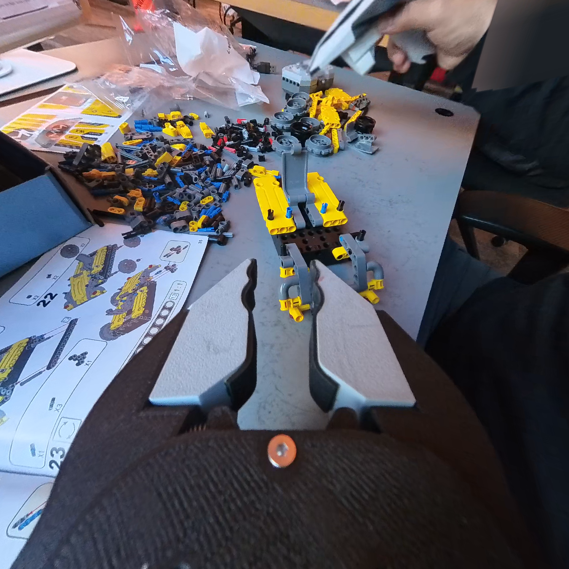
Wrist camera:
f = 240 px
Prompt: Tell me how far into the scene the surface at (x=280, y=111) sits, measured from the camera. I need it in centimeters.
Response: 36.2 centimeters

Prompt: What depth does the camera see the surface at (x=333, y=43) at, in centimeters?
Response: 28.7 centimeters

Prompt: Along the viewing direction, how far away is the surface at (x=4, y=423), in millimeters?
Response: 126 millimeters

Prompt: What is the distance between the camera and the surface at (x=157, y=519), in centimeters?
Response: 4.1 centimeters

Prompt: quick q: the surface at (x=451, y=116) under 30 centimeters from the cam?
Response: No

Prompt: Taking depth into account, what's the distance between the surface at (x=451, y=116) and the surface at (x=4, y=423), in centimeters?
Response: 68.3 centimeters

